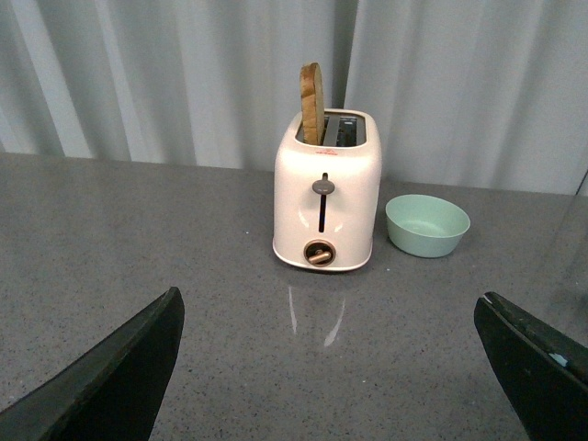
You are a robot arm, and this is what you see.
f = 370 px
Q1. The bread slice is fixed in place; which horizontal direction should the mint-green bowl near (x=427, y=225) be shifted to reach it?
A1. Left

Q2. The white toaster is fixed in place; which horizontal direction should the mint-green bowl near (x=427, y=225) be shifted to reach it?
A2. Left

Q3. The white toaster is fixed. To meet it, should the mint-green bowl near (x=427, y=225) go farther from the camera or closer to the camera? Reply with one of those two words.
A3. Closer

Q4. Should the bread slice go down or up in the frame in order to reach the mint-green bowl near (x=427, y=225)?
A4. Down

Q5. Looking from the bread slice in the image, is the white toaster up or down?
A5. Down

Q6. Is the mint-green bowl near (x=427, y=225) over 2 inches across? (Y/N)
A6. Y

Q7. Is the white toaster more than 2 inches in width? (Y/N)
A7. Y

